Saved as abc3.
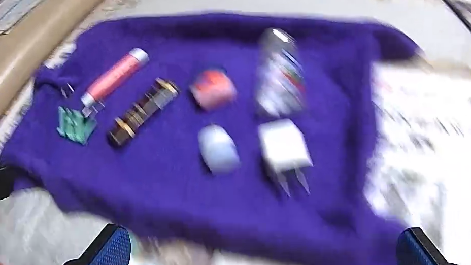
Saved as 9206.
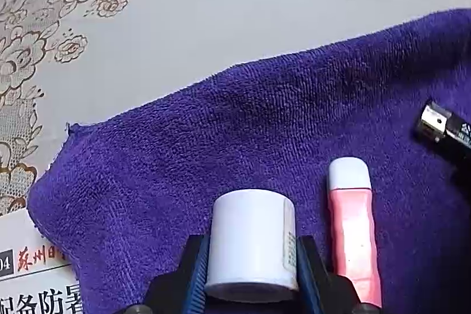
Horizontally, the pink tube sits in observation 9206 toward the right.
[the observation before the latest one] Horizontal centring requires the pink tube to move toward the right.
